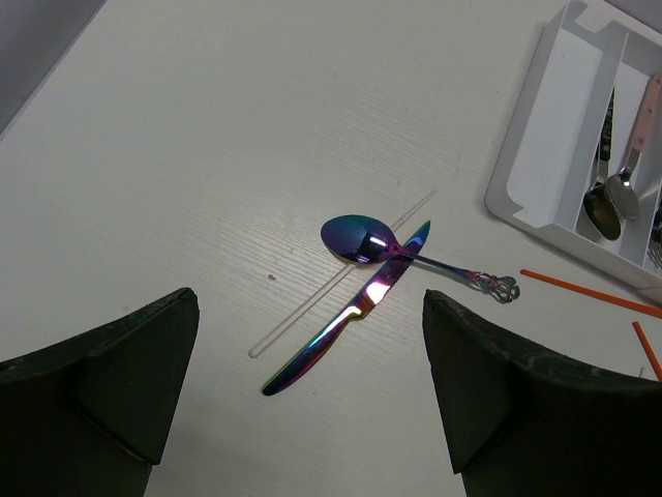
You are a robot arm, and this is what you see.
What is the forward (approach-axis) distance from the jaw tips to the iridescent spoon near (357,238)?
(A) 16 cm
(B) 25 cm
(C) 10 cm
A

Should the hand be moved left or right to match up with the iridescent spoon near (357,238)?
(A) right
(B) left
A

